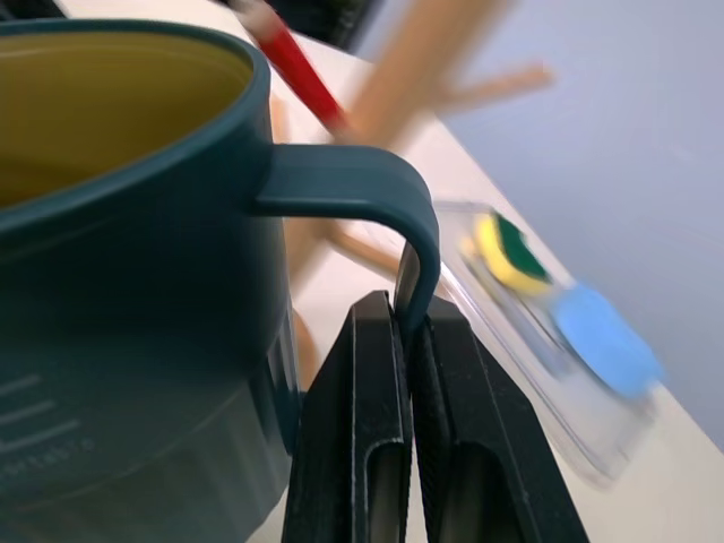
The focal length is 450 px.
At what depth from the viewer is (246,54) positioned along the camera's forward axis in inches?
3.06

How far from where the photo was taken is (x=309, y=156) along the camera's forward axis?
0.072 metres

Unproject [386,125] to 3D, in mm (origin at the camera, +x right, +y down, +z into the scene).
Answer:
(11, -54, 165)

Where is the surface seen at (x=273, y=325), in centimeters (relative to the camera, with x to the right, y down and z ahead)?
(-1.5, 1.0, 8.1)

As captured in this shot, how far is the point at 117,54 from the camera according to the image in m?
0.088

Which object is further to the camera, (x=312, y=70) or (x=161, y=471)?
(x=312, y=70)

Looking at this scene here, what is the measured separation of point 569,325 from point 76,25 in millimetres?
502

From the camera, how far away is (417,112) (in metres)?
0.162

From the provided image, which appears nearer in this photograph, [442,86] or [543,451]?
[543,451]

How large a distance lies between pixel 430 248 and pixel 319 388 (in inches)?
1.07

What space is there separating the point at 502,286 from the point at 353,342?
0.471 meters

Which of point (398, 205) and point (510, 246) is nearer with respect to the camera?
point (398, 205)

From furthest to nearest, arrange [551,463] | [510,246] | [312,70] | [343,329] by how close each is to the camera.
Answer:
1. [510,246]
2. [312,70]
3. [343,329]
4. [551,463]

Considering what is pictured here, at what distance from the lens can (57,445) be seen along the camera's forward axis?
2.61 inches

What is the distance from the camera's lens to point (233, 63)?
0.267ft

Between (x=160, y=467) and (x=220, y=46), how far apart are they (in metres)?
0.078

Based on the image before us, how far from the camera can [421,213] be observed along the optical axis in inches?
2.61

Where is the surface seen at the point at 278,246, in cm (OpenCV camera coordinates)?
(-1.3, -0.4, 7.8)

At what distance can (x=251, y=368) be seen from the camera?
0.081 m

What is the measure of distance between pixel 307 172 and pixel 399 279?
2.6 cm

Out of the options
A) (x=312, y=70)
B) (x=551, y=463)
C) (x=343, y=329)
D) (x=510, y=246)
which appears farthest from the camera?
(x=510, y=246)

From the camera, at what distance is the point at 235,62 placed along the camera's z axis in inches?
3.19
